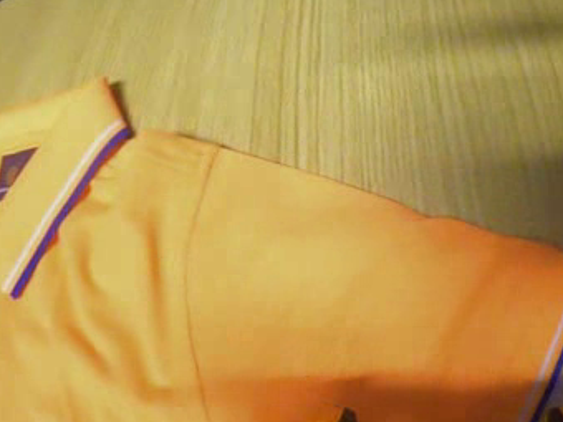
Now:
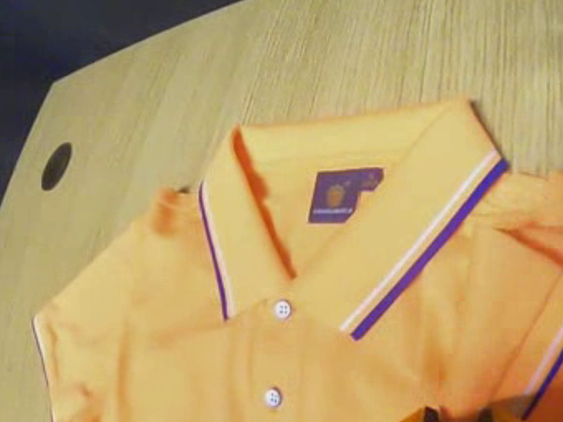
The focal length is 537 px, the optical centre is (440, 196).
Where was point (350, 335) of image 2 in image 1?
[10, 294]
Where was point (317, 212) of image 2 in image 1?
out of view
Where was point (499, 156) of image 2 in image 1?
[122, 126]
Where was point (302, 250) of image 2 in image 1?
out of view
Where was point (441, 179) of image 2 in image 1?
[74, 150]
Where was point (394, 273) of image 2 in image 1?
[39, 237]
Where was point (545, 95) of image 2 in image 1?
[169, 69]
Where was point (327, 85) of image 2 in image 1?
[19, 80]
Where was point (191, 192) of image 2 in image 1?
out of view
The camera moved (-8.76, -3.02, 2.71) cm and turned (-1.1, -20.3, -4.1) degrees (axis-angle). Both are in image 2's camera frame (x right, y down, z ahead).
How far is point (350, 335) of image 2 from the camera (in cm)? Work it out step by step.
Match in image 1: (10, 294)
Lens distortion: too large to triangulate
Depth ≈ 22.0 cm
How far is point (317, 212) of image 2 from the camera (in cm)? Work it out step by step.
Match in image 1: out of view, so can't triangulate
Depth ≈ 25.9 cm
